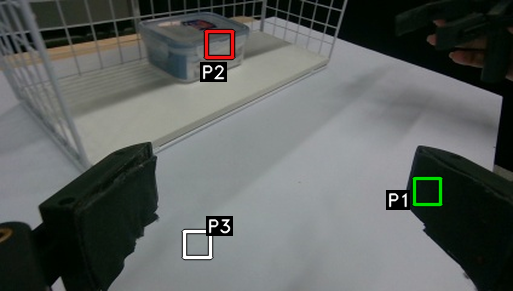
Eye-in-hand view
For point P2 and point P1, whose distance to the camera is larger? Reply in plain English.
Point P2 is more distant.
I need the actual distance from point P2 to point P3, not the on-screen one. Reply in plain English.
Estimated: 9 inches.
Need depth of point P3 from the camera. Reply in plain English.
Point P3 sits about 7 inches away.
